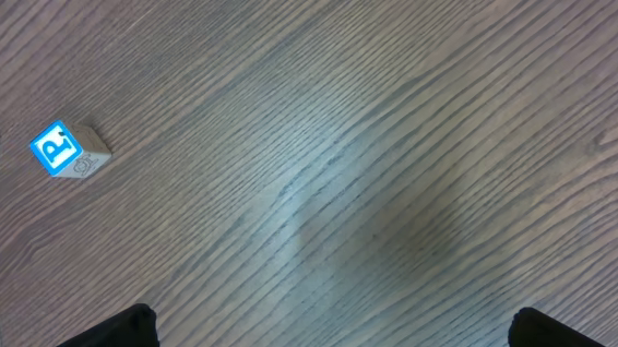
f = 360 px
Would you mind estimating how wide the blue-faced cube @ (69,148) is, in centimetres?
Roughly 4.1 centimetres
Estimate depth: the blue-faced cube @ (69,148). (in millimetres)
Roughly 249 millimetres
